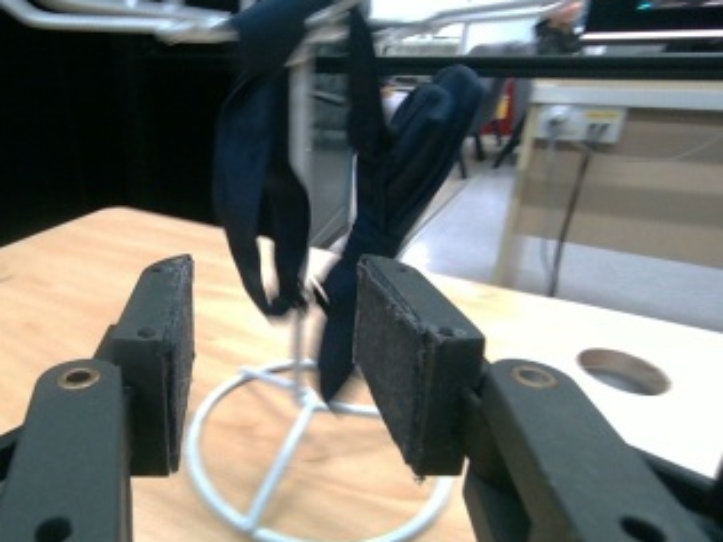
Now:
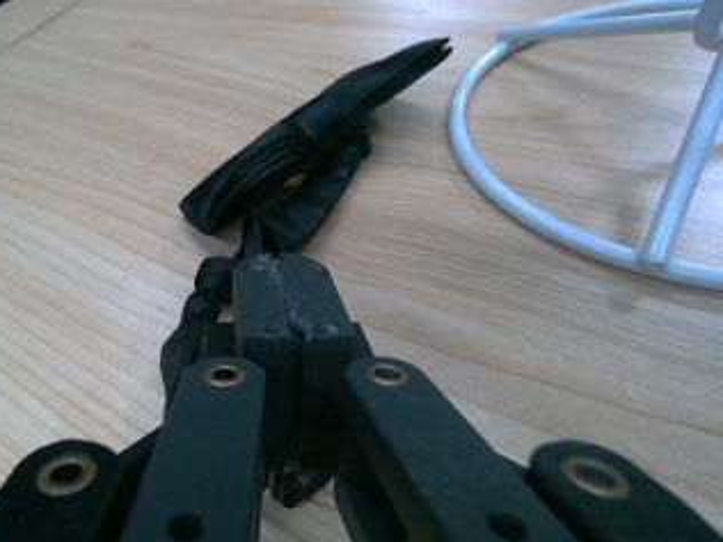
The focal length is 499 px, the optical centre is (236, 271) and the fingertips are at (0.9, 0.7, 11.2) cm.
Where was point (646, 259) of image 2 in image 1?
[243, 526]
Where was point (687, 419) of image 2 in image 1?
out of view
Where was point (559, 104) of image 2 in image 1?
[257, 418]
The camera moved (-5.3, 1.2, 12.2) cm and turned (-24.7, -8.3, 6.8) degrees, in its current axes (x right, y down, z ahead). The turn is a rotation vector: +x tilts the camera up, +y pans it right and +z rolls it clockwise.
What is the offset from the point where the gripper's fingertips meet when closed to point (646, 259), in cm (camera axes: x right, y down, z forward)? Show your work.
Same point in image 1: (243, 526)
Lens distortion: small
Without the rotation = (243, 526) rotated by (24.7, 8.3, -6.8) degrees = (327, 287)
Parallax in x = 327 - 646 = -319 px
Pixels from centre = 327 - 236 = 91 px
Depth = (focal length * move right - pixels from centre * move ahead) / parallax = (499 * (-5.3) - 91 * 12.2) / (-319) = (-2644.7 - 1110.2) / (-319) = -3754.9 / (-319) = 11.8 cm
Right of the camera = (x - centre x) * depth / focal length = (646 - 236) * 11.8 / 499 = 9.7 cm
Down from the camera = (y - centre y) * depth / focal length = (259 - 271) * 11.8 / 499 = -0.3 cm
From the fingertips = (right, down, depth) - fingertips = (9.7, -0.3, 11.8) - (0.9, 0.7, 11.2) = (8.8, -1.0, 0.6) cm
If I closed now, would that point be between the fingertips? no
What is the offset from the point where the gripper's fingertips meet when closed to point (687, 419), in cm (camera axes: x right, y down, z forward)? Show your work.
Same point in image 1: out of view, so can't triangulate
Depth by eye ≈ 10.1 cm
Right of the camera = (x - centre x) * depth / focal length = (687 - 236) * 10.1 / 499 = 9.1 cm
Down from the camera = (y - centre y) * depth / focal length = (419 - 271) * 10.1 / 499 = 3.0 cm
From the fingertips = (right, down, depth) - fingertips = (9.1, 3.0, 10.1) - (0.9, 0.7, 11.2) = (8.2, 2.3, -1.1) cm
If I closed now, would that point be between the fingertips? no
